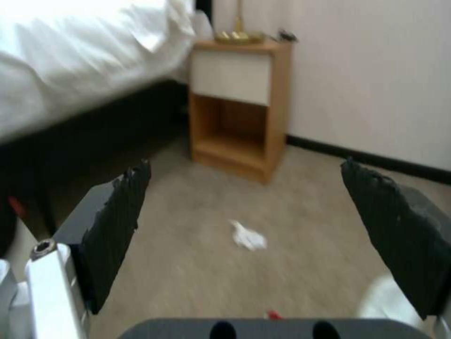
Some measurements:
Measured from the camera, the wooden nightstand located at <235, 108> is 129 cm away.
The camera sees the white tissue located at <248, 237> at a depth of 77 cm.
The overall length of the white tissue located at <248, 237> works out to 12 cm.
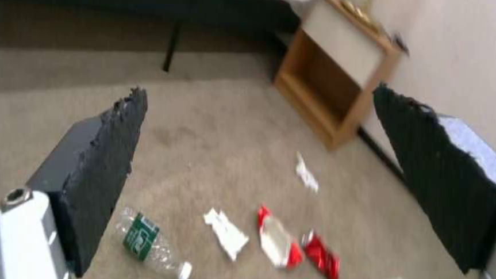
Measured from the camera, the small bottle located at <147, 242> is 56 cm away.
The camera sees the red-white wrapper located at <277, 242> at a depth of 76 cm.
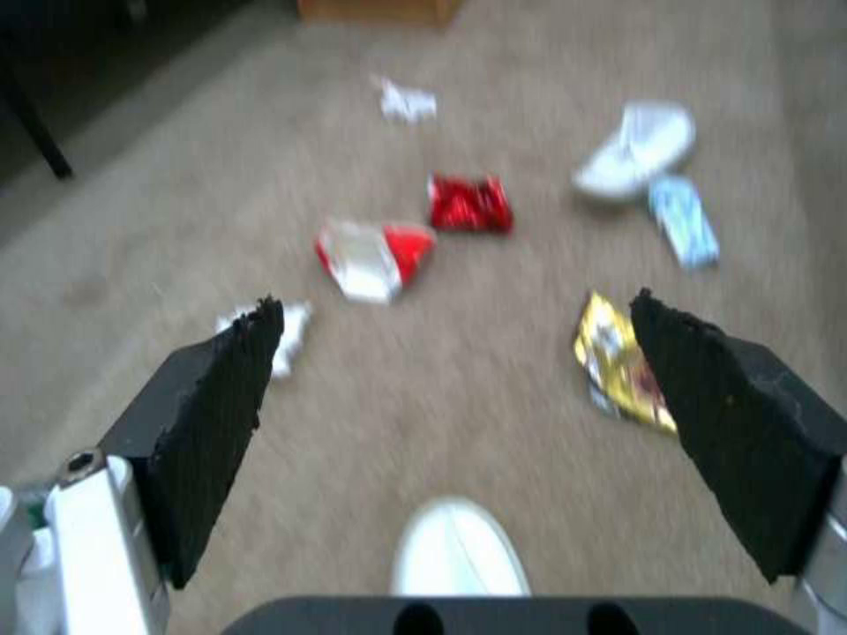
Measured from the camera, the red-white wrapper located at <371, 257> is 52 cm away.
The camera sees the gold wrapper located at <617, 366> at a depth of 42 cm.
